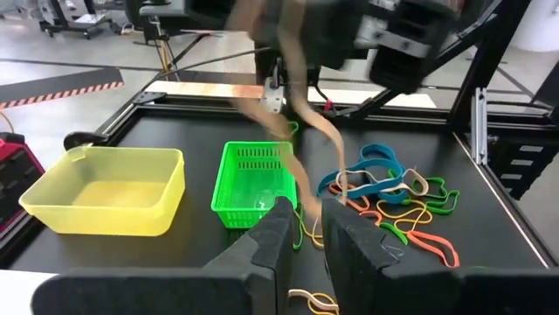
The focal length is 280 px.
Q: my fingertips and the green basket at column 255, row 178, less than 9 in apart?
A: no
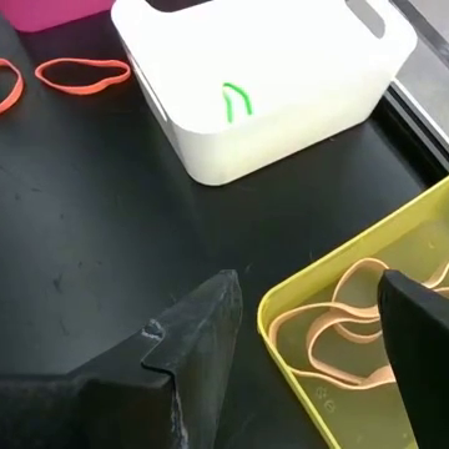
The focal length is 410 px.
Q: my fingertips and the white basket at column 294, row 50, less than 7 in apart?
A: no
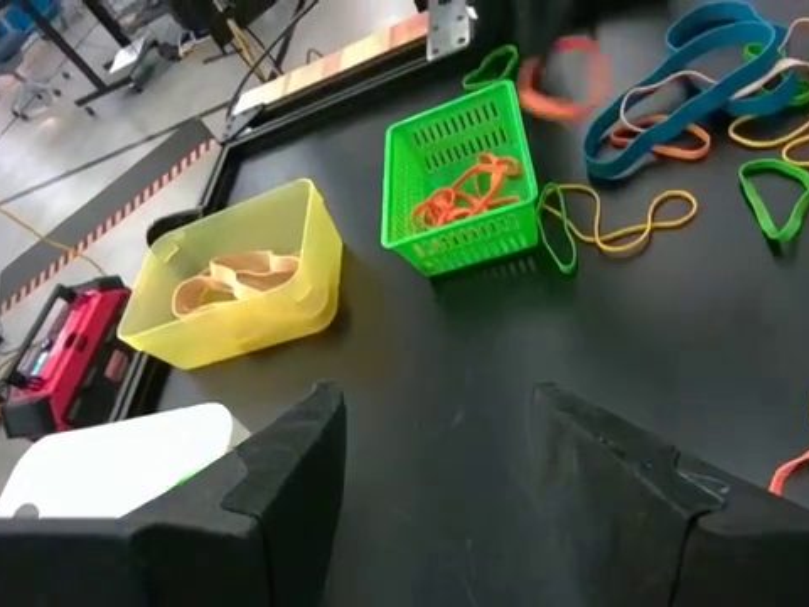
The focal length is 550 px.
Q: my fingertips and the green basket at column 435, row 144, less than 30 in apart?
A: yes
